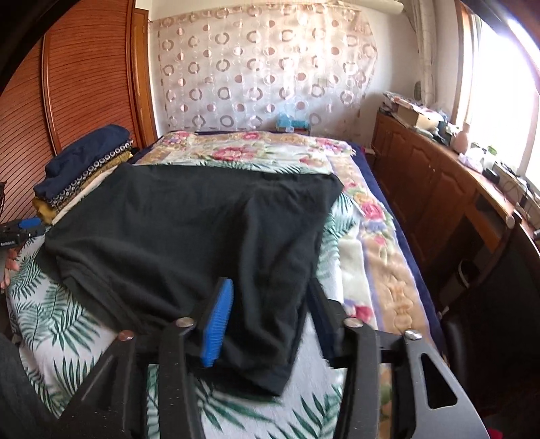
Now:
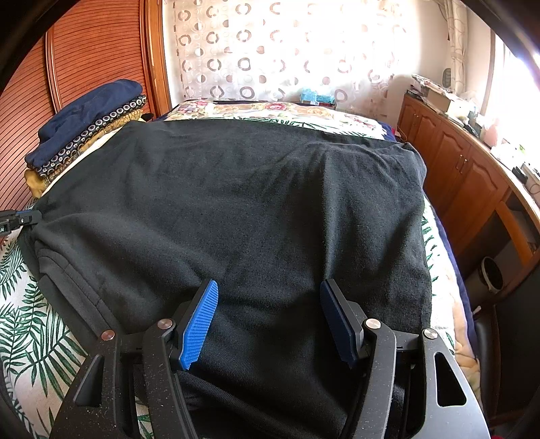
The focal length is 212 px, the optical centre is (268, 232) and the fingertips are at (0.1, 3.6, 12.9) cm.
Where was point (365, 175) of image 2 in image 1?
[276, 205]
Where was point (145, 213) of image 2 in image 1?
[138, 238]
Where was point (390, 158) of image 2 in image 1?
[302, 189]
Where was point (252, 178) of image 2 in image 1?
[203, 214]
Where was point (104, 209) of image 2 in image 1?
[108, 235]
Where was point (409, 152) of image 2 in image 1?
[326, 181]
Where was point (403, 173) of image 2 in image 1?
[310, 200]
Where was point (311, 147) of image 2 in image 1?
[247, 189]
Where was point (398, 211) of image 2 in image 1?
[297, 229]
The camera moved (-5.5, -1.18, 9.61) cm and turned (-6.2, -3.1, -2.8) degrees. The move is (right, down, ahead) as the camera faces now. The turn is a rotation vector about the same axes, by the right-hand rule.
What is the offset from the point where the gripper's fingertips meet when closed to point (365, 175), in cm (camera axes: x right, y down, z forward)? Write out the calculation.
Same point in image 1: (276, 205)
Lens distortion: too large to triangulate
Estimated depth ≈ 16.4 cm
Right of the camera ≈ 8.3 cm
Down from the camera ≈ -4.9 cm
From the fingertips = (right, down, depth) - fingertips = (8.3, -4.9, 16.4) - (0.1, 3.6, 12.9) = (8.2, -8.5, 3.5) cm
Between the fingers? no
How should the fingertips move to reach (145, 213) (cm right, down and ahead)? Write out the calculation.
Same point in image 1: (138, 238)
Lens distortion: too large to triangulate
Estimated depth ≈ 15.0 cm
Right of the camera ≈ -10.0 cm
Down from the camera ≈ -1.6 cm
From the fingertips = (right, down, depth) - fingertips = (-10.0, -1.6, 15.0) - (0.1, 3.6, 12.9) = (-10.1, -5.2, 2.1) cm
Between the fingers? no
